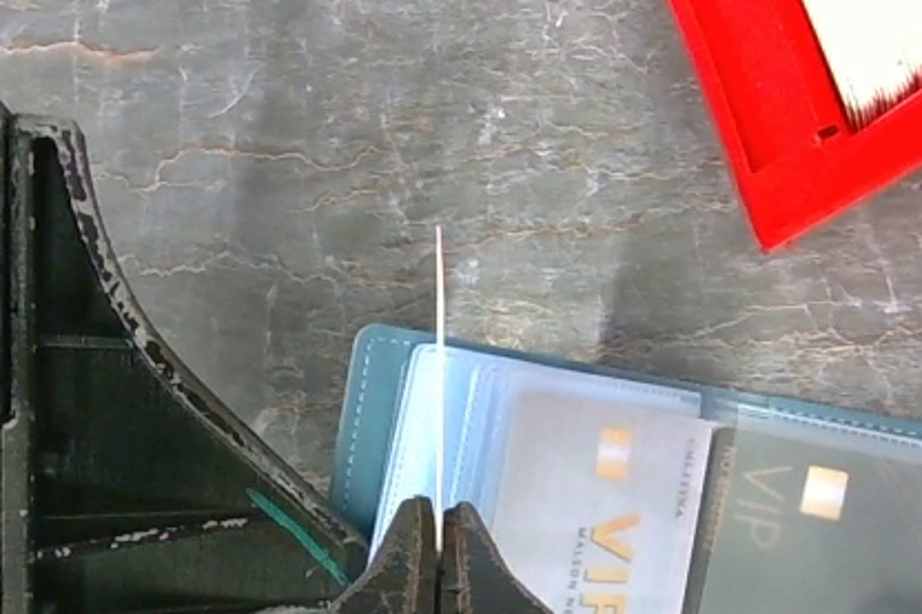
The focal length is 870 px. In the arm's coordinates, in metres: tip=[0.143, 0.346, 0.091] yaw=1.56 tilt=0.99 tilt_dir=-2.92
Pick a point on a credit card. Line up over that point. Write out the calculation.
Credit card: at (603, 475)
Where the gripper would land: (524, 510)
Error right in the picture ~ 0.019 m
Error up in the picture ~ 0.008 m
Picture right, in the arm's axes = (cos(yaw), sin(yaw)) = (cos(1.56), sin(1.56)) = (0.011, 1.000)
Picture up, in the arm's axes = (-sin(yaw), cos(yaw)) = (-1.000, 0.011)
Move = error right * picture right + error up * picture up = 0.019 * (0.011, 1.000) + 0.008 * (-1.000, 0.011) = (-0.008, 0.019) m
Target = tip + move = (0.143, 0.346) + (-0.008, 0.019) = (0.135, 0.365) m
Distance to move = sqrt((-0.008)**2 + 0.019**2) = 0.021 m
Already lined up (within 0.02 m)? 0.021 >= 0.02, so no
